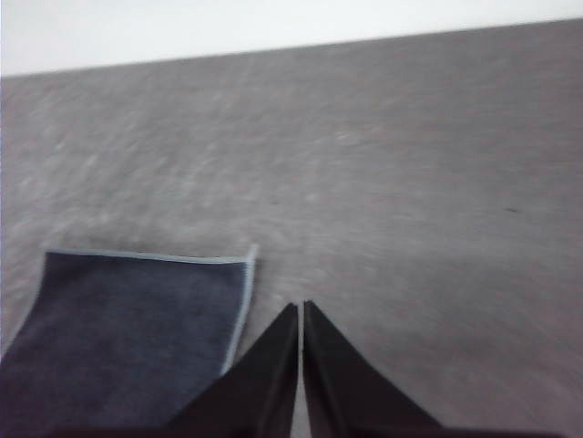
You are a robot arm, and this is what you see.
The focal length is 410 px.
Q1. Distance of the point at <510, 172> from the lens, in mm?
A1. 392 millimetres

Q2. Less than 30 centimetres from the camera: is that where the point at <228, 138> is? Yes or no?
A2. no

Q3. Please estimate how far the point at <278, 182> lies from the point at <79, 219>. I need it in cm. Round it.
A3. 25 centimetres

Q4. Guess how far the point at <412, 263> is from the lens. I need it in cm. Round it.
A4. 36 centimetres

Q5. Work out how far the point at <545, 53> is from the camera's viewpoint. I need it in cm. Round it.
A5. 48 centimetres

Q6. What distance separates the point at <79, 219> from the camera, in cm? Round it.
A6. 50 centimetres

